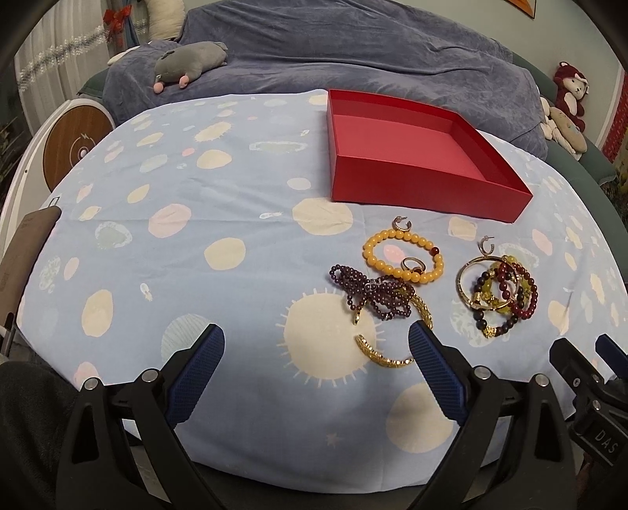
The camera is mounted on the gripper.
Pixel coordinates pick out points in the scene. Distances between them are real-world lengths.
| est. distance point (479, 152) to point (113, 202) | 0.528 meters |
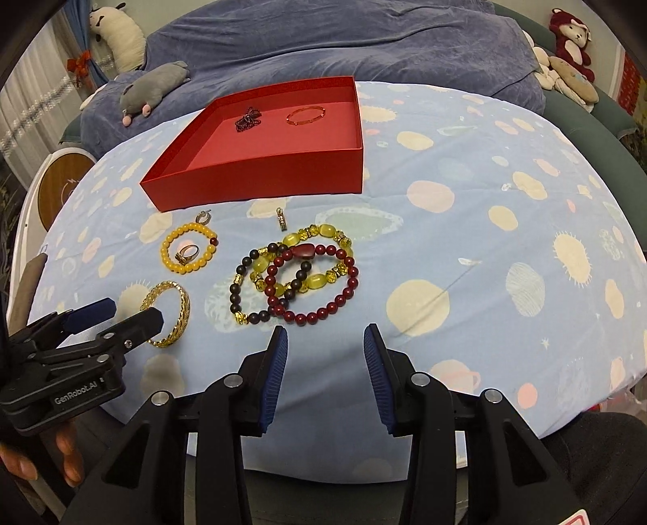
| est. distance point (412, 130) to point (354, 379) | 0.307 meters |
